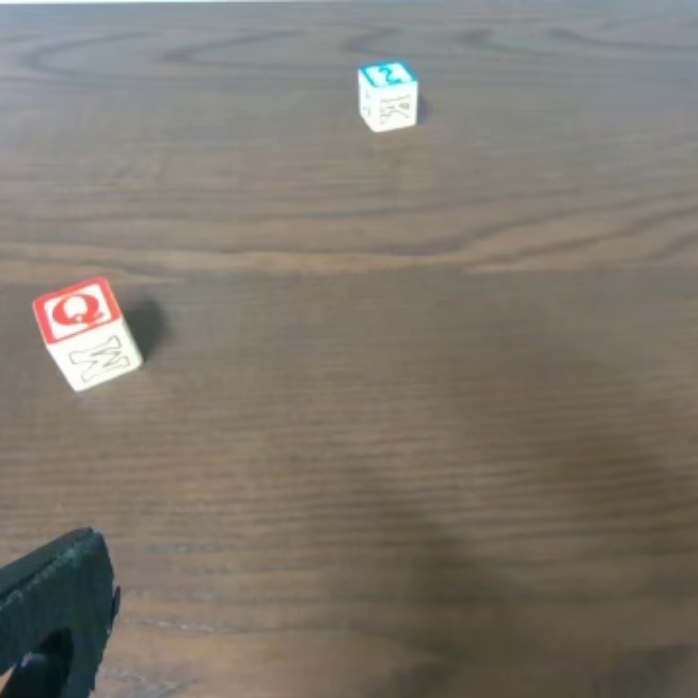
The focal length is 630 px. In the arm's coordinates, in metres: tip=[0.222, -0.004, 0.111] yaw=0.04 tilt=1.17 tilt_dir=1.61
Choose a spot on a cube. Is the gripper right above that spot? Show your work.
Cube: at (88, 338)
Spot straight below the gripper: below the picture
Offset right in the picture ≈ -0.129 m
Offset up in the picture ≈ 0.133 m
Picture right, in the arm's axes = (cos(yaw), sin(yaw)) = (cos(0.04), sin(0.04)) = (0.999, 0.040)
Picture up, in the arm's axes = (-sin(yaw), cos(yaw)) = (-0.040, 0.999)
Move = offset right × picture right + offset up × picture up = -0.129 × (0.999, 0.040) + 0.133 × (-0.040, 0.999) = (-0.134, 0.128) m
New position = tip + move = (0.222, -0.004) + (-0.134, 0.128) = (0.088, 0.124) m
Distance to move = √((-0.134)² + 0.128²) = 0.185 m
Lined up (within 0.02 m)? 0.185 ≥ 0.02, so no
